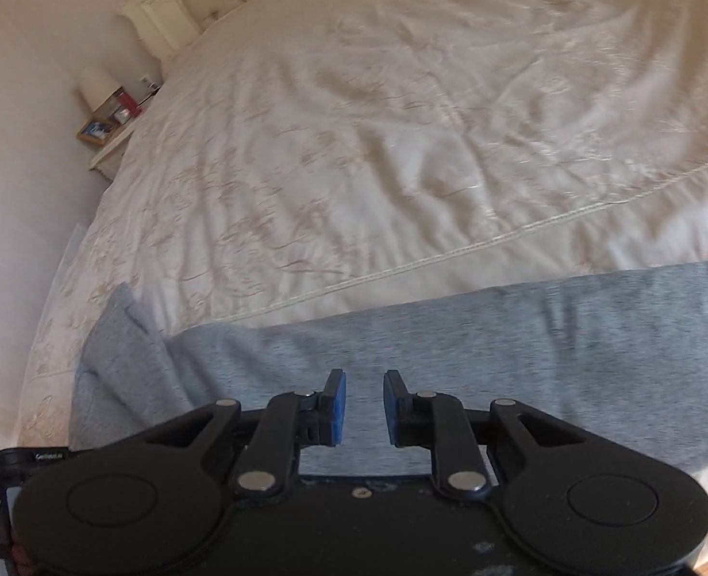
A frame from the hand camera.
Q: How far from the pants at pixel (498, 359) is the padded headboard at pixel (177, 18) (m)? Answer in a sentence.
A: distance from the padded headboard at pixel (177, 18) to the pants at pixel (498, 359) is roughly 1.994 m
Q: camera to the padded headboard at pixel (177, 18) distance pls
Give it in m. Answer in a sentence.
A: The depth of the padded headboard at pixel (177, 18) is 1.249 m.
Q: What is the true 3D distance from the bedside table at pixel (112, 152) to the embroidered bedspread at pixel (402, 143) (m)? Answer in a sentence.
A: The bedside table at pixel (112, 152) and the embroidered bedspread at pixel (402, 143) are 1.796 m apart.
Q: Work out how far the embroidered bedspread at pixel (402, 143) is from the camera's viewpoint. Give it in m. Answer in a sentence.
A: The range from the camera to the embroidered bedspread at pixel (402, 143) is 0.385 m.
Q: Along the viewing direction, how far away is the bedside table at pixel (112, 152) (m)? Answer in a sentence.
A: The bedside table at pixel (112, 152) is at a depth of 1.471 m.
